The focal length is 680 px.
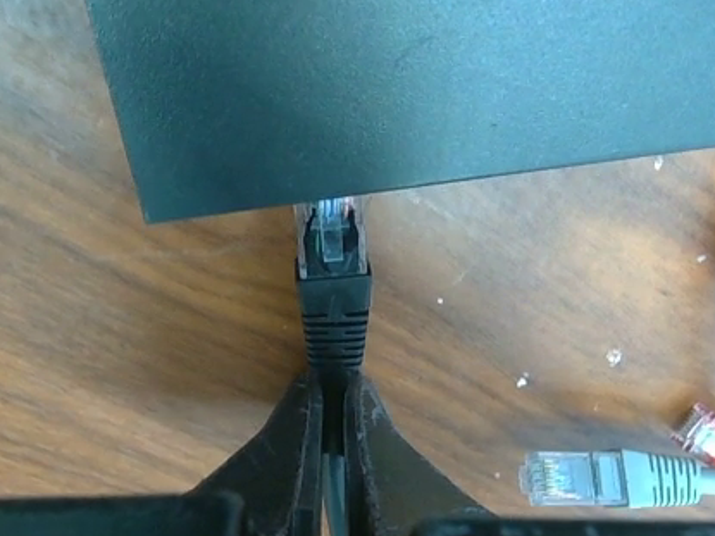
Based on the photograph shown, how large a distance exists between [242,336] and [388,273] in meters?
0.03

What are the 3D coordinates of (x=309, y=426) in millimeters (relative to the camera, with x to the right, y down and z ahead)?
(-8, 25, 106)

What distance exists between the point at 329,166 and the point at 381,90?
13mm

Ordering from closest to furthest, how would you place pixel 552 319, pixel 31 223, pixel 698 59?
1. pixel 698 59
2. pixel 31 223
3. pixel 552 319

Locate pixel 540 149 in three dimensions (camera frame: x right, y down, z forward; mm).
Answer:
(26, -17, 99)

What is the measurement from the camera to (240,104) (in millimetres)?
90

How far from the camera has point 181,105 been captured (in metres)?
0.09

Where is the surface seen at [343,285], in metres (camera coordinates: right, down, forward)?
(-0.002, 0.003, 0.118)

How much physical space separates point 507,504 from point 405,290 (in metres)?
0.08

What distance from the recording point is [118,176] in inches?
4.73

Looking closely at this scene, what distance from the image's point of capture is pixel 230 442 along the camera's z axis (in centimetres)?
15.5

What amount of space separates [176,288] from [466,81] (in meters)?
0.07

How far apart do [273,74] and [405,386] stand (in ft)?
0.28

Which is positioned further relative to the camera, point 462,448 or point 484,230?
point 462,448

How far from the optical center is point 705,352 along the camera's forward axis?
162 millimetres

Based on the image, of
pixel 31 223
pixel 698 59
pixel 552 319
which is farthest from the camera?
pixel 552 319

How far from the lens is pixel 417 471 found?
0.291 ft

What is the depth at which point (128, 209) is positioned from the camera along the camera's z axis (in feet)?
0.41

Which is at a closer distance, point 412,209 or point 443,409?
point 412,209

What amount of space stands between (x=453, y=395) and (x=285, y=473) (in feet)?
0.26

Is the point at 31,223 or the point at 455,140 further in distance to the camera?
the point at 31,223

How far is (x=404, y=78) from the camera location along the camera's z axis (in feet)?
0.30

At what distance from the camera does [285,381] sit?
5.84 inches
